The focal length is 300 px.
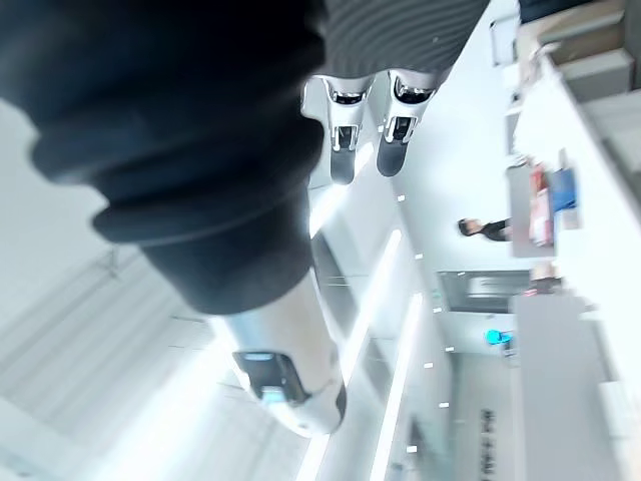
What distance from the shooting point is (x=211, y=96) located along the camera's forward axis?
0.082m

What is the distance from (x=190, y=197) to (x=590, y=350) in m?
1.555

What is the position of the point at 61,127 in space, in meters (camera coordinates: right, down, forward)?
(-0.067, -0.033, 0.082)

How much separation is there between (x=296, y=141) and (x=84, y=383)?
110.00 inches

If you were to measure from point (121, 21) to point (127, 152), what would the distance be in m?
0.031

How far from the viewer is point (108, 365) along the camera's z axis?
7.528 feet

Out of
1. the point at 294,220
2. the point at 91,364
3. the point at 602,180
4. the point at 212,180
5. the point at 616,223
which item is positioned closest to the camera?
the point at 212,180

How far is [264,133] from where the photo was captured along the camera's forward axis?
0.085 m

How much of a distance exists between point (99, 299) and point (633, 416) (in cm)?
292.6

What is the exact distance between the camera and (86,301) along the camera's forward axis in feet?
7.435

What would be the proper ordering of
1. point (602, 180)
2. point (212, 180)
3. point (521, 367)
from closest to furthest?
point (212, 180) < point (602, 180) < point (521, 367)

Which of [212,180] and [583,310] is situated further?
[583,310]

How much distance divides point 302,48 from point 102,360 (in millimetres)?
2825

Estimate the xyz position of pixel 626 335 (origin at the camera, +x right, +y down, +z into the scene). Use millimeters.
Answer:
(849, 224, 806)

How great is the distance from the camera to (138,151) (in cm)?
8.4

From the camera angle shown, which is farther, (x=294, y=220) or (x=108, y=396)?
(x=108, y=396)

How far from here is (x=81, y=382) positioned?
2.160m

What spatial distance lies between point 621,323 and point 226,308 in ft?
3.852

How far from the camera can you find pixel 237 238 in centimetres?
11.2

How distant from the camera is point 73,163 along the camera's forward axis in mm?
88

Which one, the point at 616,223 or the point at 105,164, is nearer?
the point at 105,164

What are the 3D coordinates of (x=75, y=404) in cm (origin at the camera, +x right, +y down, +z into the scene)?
(-163.8, 105.8, 211.0)

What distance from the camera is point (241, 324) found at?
5.15 inches
